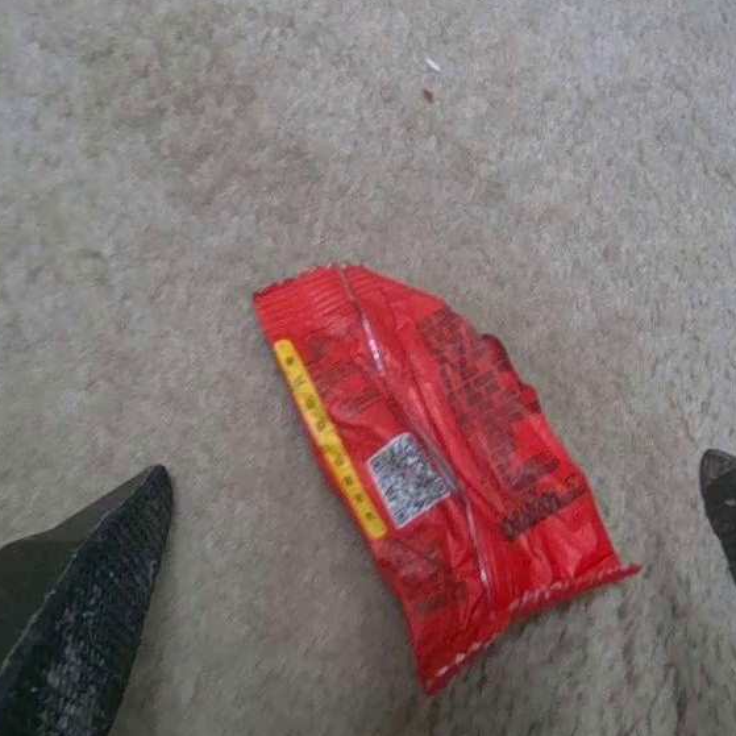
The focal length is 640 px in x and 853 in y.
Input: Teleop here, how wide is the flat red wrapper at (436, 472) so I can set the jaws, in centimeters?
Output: 5.1 cm
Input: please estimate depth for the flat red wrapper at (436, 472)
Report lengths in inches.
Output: 5.5 in
